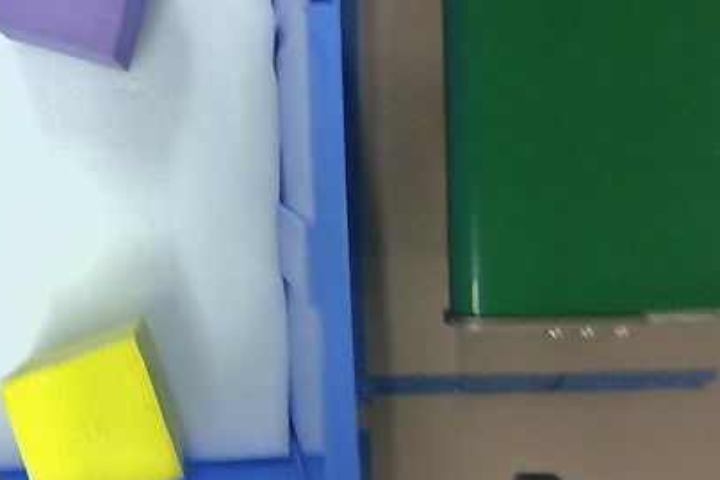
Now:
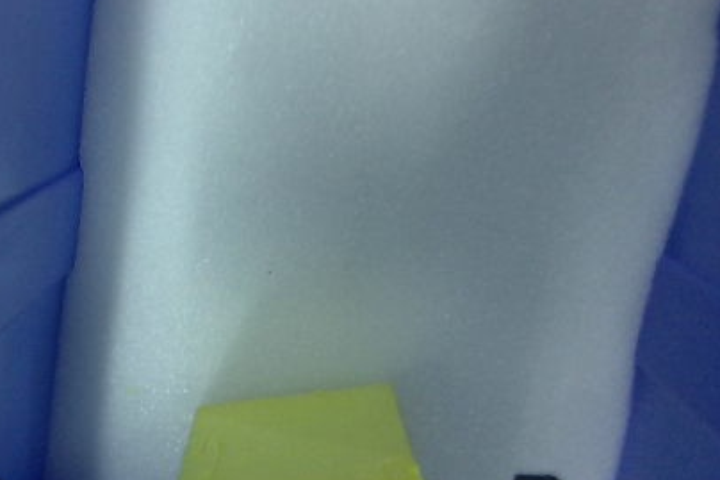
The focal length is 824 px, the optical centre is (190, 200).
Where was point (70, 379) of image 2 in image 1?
out of view
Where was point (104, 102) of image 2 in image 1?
out of view
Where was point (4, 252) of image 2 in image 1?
out of view
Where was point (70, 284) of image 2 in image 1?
out of view
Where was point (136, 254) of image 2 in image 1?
out of view
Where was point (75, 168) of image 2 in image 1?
out of view
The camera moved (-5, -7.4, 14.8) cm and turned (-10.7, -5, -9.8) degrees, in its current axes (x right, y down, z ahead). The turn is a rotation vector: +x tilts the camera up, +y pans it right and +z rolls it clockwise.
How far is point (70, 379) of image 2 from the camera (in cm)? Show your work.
Match in image 1: out of view, so can't triangulate
Estimated depth ≈ 25.8 cm
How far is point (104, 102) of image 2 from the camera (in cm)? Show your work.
Match in image 1: out of view, so can't triangulate
Estimated depth ≈ 24.0 cm
